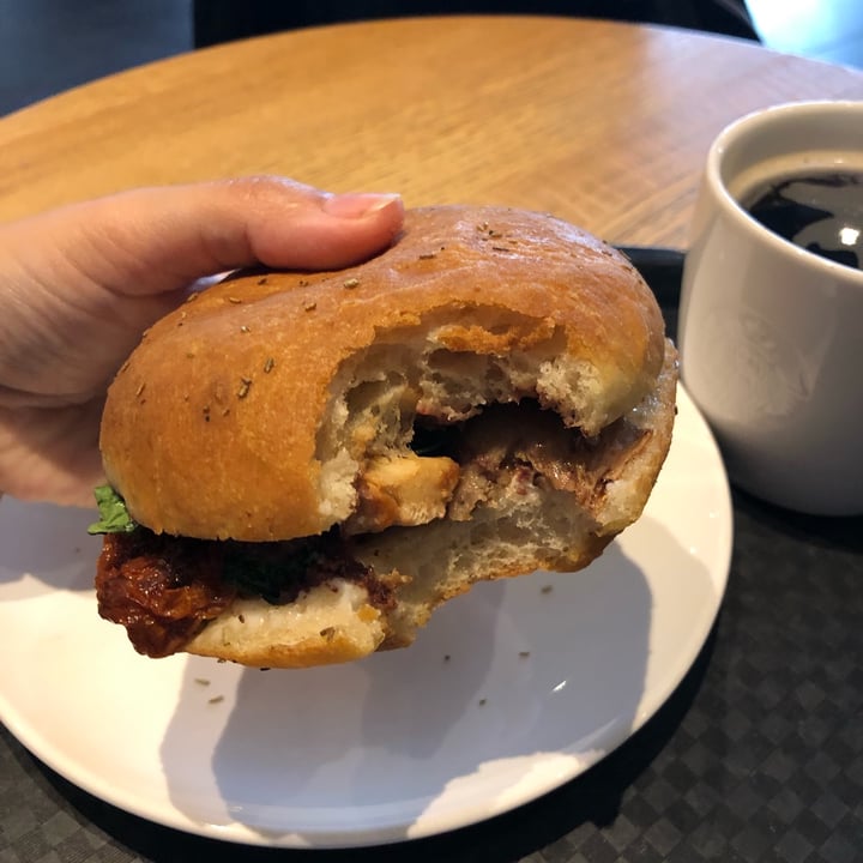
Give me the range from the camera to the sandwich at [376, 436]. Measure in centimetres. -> ~25.0 cm
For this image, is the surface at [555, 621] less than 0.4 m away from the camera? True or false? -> True
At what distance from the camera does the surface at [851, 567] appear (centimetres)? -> ~31.5 cm
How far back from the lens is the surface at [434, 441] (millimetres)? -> ~264 mm
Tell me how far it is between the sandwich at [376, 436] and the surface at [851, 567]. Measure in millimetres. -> ~125 mm
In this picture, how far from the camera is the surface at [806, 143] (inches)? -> ~13.5 in
